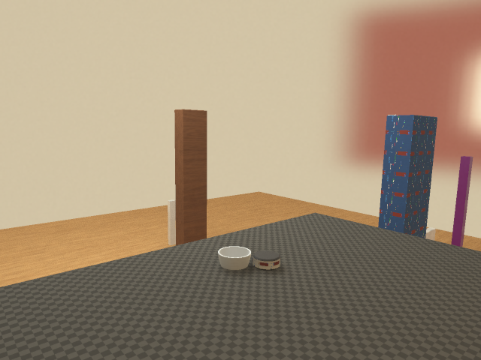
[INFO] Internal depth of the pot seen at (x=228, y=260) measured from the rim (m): 0.038
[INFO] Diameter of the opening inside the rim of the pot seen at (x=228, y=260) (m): 0.095
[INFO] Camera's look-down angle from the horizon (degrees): 8
